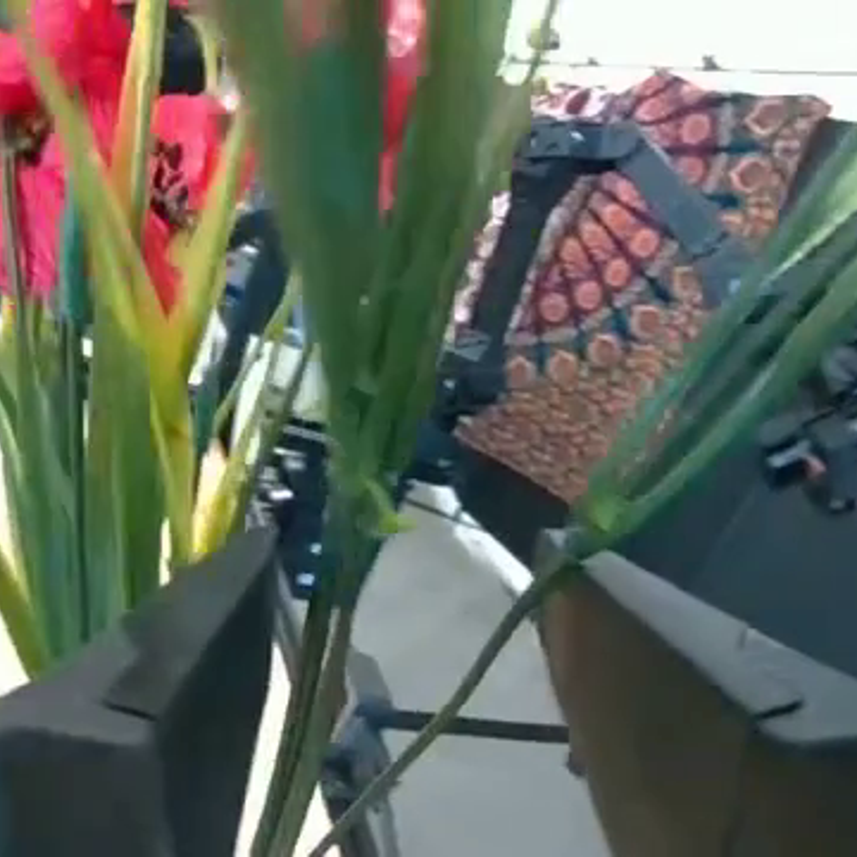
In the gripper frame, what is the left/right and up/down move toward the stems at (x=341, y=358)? 11 mm left and 31 mm up
